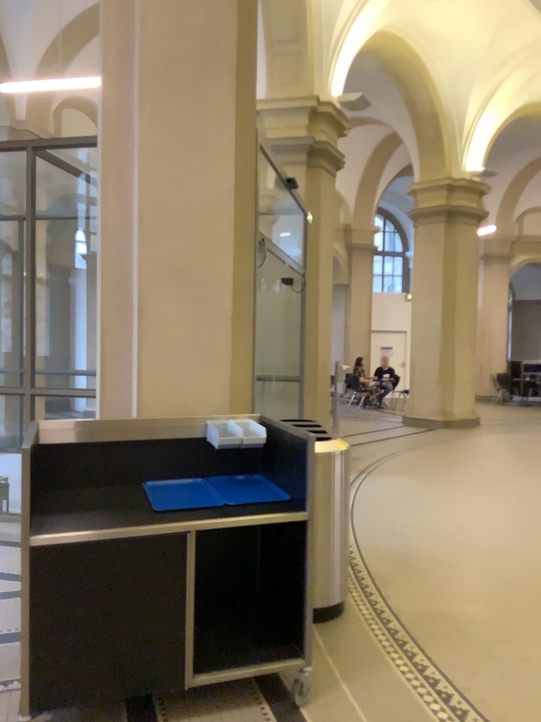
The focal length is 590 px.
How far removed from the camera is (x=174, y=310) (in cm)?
323

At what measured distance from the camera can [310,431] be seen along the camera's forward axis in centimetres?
362

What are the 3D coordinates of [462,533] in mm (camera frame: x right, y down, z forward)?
(1549, 1415, 4840)

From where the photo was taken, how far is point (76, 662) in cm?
234

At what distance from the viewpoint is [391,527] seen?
4.98 m

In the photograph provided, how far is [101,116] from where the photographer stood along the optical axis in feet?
11.0

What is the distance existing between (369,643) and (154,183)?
2.70 m

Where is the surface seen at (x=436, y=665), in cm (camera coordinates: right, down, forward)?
(81, 151, 293)

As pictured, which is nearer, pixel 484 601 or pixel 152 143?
pixel 152 143

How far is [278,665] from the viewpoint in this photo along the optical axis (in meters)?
2.66

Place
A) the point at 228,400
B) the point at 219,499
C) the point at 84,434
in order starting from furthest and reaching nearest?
1. the point at 228,400
2. the point at 84,434
3. the point at 219,499

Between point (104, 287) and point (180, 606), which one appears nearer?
point (180, 606)

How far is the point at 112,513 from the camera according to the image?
264 cm

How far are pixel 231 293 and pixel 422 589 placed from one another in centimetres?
225

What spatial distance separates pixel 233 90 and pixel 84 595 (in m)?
2.82

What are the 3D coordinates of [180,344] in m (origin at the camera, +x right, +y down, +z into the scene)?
(-0.50, -0.08, 3.25)

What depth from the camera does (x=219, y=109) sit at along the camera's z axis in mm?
3414

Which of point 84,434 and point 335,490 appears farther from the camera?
point 335,490

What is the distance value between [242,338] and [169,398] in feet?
2.04

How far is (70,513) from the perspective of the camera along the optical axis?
2.68 meters

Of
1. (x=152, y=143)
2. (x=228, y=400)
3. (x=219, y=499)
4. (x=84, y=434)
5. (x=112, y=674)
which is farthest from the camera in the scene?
(x=228, y=400)

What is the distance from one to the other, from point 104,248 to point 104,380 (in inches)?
29.7

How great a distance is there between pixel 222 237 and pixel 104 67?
113 cm
